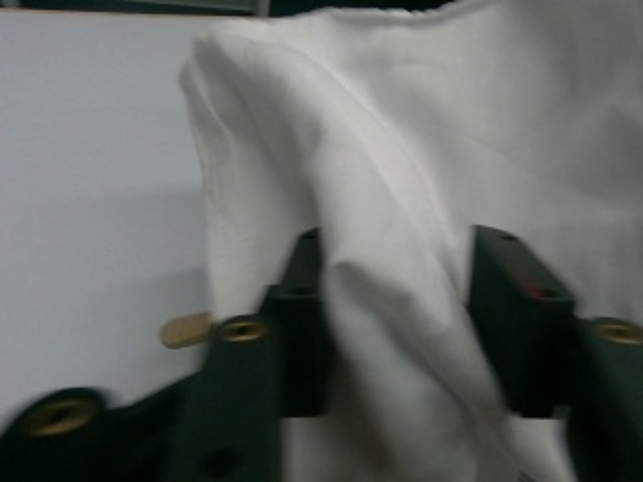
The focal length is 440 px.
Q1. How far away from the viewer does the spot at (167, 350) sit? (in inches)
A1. 6.3

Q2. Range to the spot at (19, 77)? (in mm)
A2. 260

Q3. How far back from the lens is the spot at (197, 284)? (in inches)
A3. 7.2

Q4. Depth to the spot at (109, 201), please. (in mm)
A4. 206

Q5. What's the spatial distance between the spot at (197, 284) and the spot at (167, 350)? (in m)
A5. 0.031

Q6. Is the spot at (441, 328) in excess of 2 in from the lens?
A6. yes

